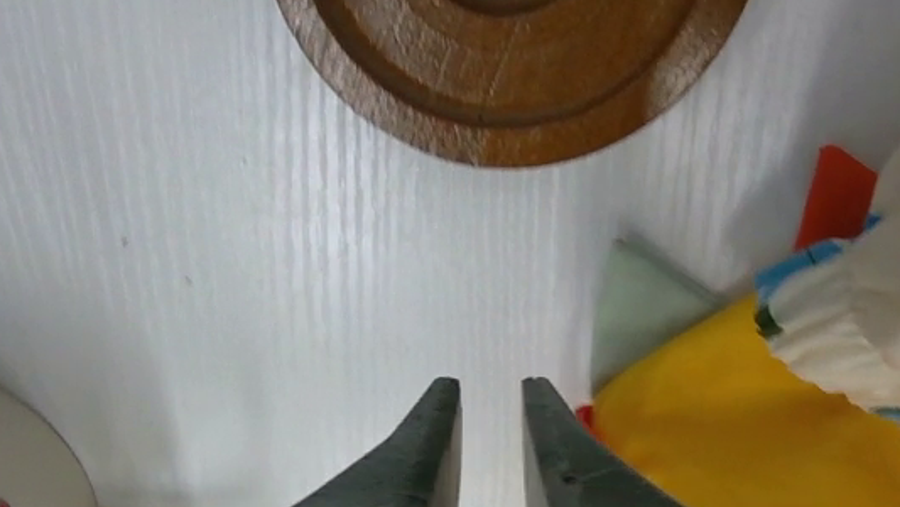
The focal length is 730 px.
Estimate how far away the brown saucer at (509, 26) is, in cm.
16.3
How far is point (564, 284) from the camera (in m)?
0.20
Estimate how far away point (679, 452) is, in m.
0.19
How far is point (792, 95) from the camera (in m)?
0.17
